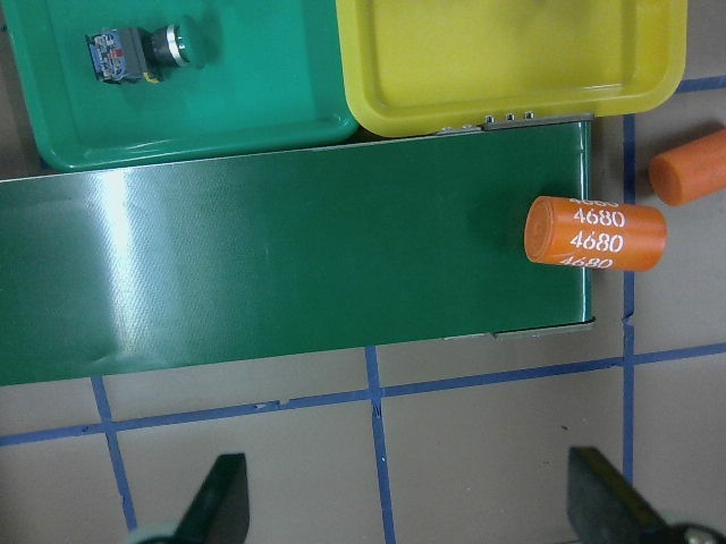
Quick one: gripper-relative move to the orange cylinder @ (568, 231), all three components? right 12.0cm, then up 6.3cm, then forward 19.3cm
